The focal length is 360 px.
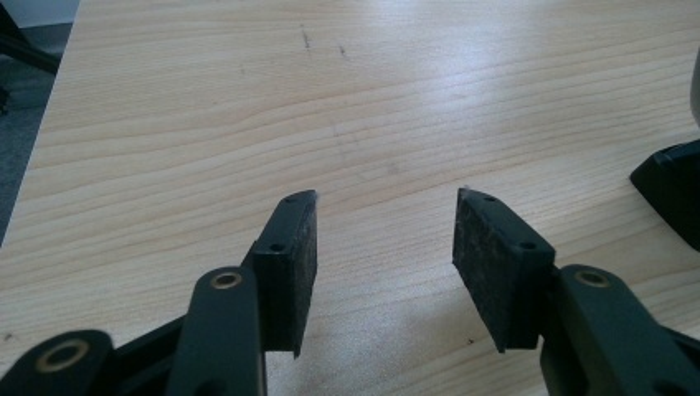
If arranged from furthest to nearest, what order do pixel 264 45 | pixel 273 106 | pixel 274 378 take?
pixel 264 45
pixel 273 106
pixel 274 378

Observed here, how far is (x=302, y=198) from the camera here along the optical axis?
0.099 m

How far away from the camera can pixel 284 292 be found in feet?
0.244

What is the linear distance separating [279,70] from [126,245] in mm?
129

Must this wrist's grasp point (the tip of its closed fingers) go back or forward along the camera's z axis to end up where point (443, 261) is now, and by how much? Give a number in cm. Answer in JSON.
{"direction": "forward", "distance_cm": 3.0}

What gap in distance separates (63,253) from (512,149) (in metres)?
0.207

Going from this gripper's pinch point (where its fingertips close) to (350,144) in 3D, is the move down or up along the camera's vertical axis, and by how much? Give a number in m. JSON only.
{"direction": "up", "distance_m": 0.034}

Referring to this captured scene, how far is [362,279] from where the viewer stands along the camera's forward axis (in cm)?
13.9

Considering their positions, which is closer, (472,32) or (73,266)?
(73,266)

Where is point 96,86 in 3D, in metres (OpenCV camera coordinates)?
(-0.147, -0.064, 0.206)

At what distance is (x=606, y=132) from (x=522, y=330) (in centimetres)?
16.2

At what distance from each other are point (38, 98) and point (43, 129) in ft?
4.070

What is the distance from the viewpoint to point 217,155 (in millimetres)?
176

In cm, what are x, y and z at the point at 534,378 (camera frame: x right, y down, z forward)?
(6.1, 6.0, 11.8)

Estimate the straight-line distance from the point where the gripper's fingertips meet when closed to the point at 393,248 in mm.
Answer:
37

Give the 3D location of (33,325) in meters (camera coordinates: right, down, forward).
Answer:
(-0.113, 0.046, 0.127)

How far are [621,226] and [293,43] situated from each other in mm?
208

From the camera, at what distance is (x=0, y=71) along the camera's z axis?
1.155 meters

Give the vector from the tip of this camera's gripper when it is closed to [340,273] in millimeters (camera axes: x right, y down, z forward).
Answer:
(-14, 22, 27)

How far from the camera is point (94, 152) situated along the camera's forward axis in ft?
0.578

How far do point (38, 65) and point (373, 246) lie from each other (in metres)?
1.329

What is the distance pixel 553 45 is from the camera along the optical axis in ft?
0.777

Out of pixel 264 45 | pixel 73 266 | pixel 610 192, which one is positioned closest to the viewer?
pixel 73 266

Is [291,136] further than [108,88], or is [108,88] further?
[108,88]

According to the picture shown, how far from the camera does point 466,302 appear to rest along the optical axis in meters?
0.134

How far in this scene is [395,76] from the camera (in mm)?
214
